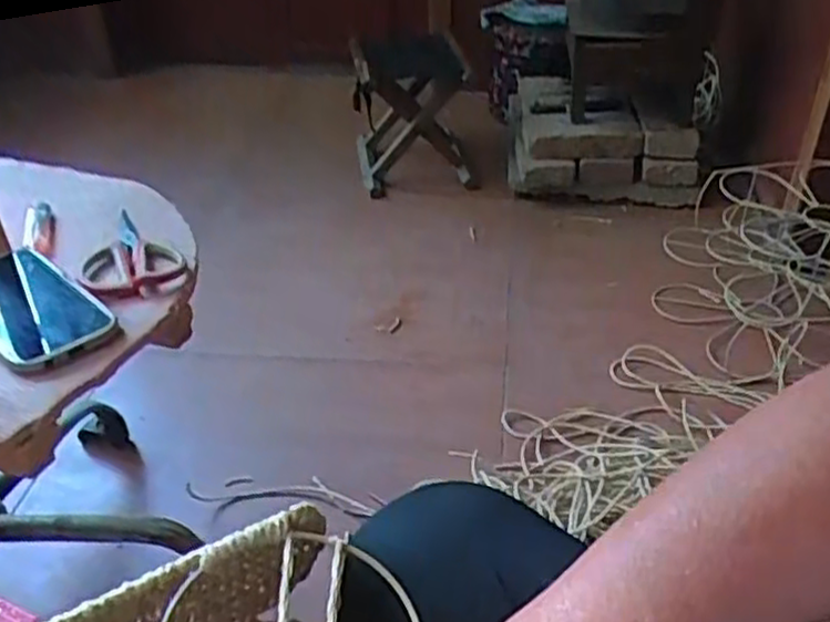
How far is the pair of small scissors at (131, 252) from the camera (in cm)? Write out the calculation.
Edges: (102, 247), (168, 293)
Real size across the view ~ 7.2 cm
Apparent size = sqrt((168 - 102)**2 + (293 - 247)**2) = 80 px
Focal length ~ 810 px
Depth = focal length * real size / apparent size = 810 * 7.2 / 80 = 72.9 cm
